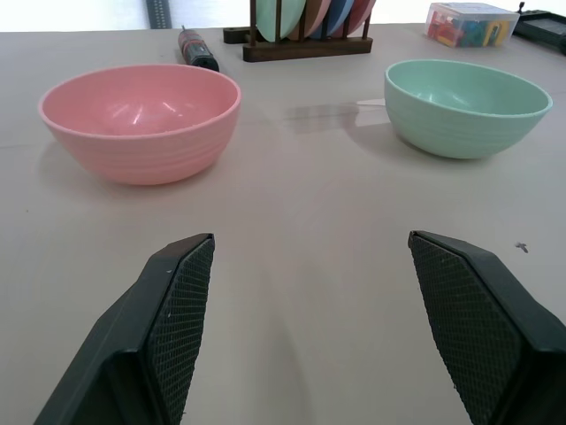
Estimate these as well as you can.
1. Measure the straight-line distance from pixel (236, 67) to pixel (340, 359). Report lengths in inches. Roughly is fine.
18
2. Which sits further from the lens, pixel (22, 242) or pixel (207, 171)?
pixel (207, 171)
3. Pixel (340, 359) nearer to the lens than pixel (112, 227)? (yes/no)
yes
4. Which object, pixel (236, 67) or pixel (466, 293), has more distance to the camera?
pixel (236, 67)
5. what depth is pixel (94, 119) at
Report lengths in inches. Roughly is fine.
11
